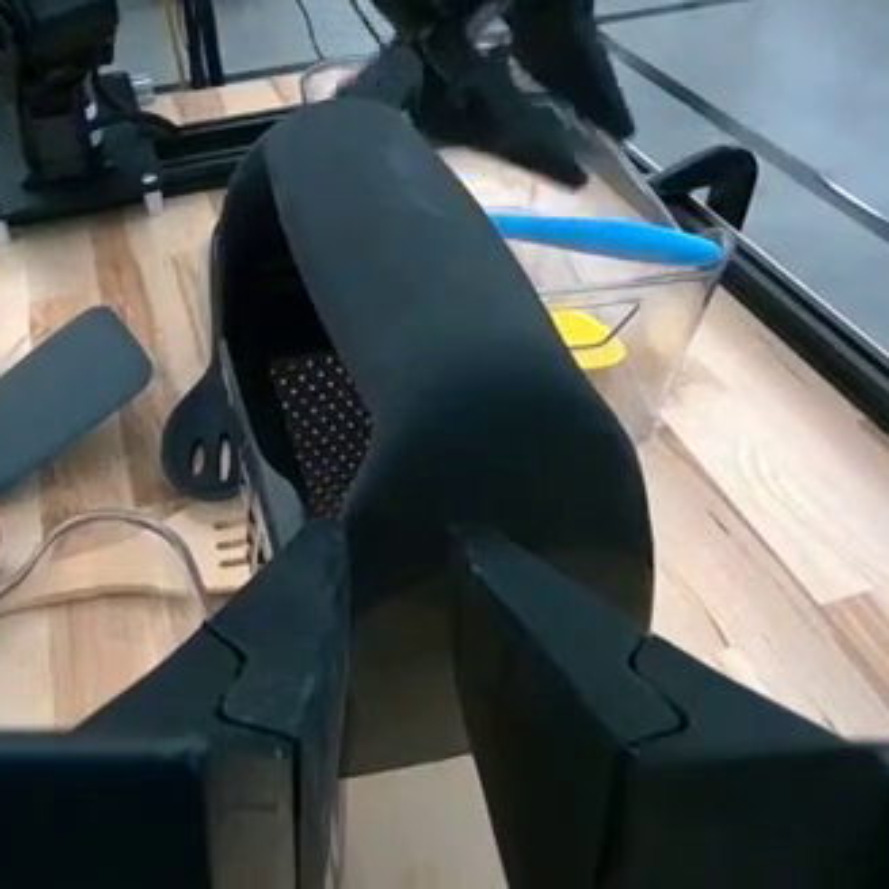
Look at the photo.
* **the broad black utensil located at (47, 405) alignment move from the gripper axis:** left 14.2 centimetres / down 9.6 centimetres
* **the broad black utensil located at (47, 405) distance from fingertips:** 35.1 centimetres
